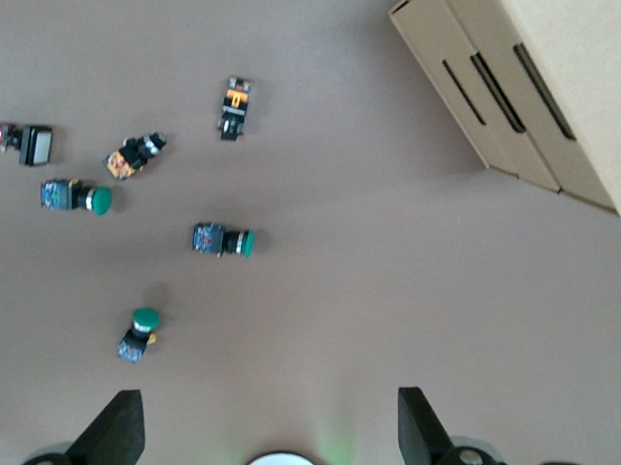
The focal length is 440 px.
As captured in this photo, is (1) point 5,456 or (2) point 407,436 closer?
(2) point 407,436

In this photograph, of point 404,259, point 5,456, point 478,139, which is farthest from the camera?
point 5,456

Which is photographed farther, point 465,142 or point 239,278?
point 239,278

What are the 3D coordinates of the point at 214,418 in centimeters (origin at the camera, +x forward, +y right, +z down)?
(69.3, -15.5, 30.2)

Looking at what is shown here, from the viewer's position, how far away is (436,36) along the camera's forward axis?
443 millimetres

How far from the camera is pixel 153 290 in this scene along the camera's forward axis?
62.1 cm

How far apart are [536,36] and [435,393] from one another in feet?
1.84

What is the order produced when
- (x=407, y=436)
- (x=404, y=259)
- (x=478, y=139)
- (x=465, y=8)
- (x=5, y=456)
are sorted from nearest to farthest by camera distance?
(x=407, y=436), (x=465, y=8), (x=478, y=139), (x=404, y=259), (x=5, y=456)

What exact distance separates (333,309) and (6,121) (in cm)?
50.5

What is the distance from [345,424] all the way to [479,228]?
0.38 meters

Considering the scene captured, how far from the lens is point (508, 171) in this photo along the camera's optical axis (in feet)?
1.74

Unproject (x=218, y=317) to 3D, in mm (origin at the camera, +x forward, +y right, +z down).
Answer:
(640, -138, 127)

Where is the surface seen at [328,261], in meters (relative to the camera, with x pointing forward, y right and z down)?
(0.622, 0.026, 0.042)

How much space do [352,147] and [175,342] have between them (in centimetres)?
38.8

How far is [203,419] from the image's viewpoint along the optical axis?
69.2cm

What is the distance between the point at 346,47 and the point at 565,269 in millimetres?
449

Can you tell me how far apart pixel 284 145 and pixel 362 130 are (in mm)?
104

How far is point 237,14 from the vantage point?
0.52 m

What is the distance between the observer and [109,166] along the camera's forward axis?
542 millimetres

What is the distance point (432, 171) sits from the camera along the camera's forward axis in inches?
23.27

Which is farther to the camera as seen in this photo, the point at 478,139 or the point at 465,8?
the point at 478,139

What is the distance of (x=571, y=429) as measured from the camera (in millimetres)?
734

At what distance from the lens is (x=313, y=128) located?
1.854ft
